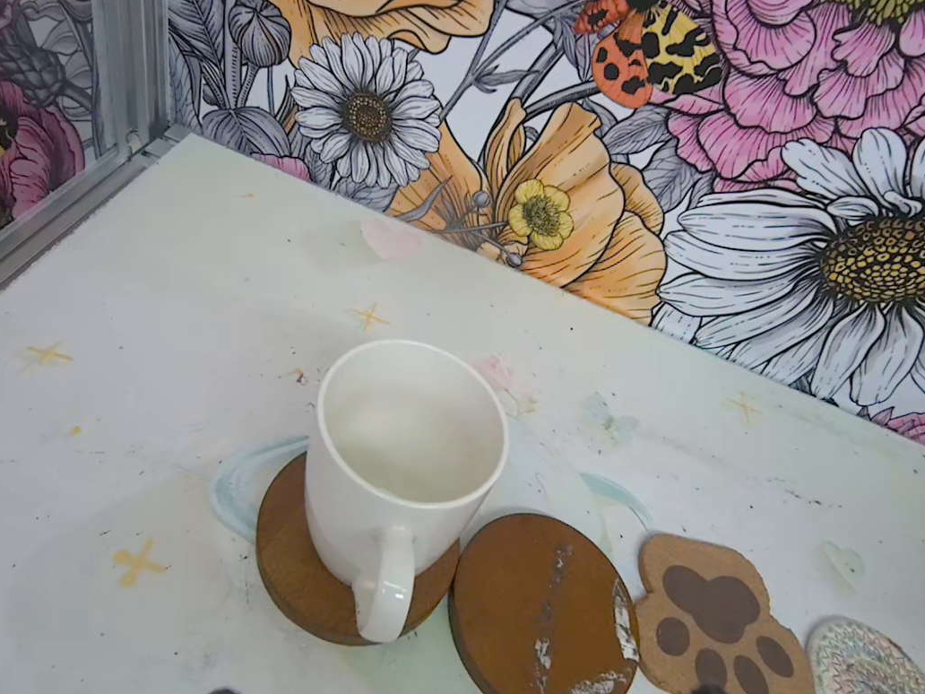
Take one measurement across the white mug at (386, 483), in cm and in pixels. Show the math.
Physical span: about 6.8 cm
Edge pixels: (311, 436), (462, 530)
Span in pixels = sqrt((462 - 311)^2 + (530 - 436)^2) = 178 px
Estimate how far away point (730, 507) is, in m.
0.442
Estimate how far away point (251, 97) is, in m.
0.523
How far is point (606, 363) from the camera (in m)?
0.501
